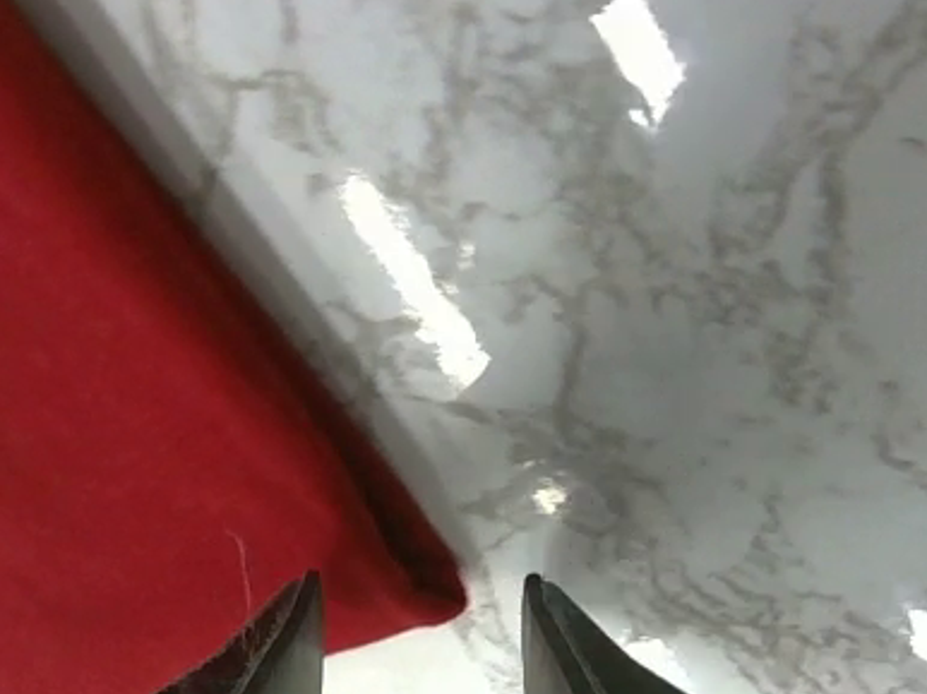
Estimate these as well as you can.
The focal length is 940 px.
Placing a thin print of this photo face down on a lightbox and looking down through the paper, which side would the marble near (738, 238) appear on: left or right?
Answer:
Left
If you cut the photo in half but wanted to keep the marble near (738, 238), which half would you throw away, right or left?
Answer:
Left
